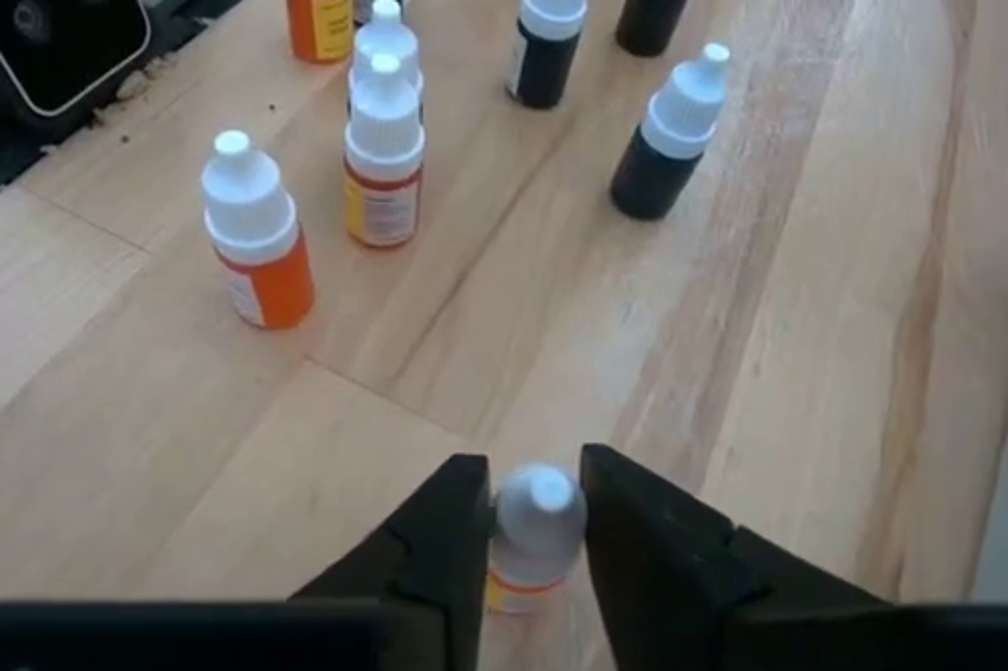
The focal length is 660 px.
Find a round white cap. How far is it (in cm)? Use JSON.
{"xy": [684, 107], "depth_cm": 15.6}
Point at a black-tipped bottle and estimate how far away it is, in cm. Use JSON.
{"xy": [644, 41], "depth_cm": 21.7}
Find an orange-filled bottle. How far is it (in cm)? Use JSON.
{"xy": [329, 37], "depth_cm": 19.2}
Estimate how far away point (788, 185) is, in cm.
20.0
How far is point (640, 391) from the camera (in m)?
0.157
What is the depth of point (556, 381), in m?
0.155
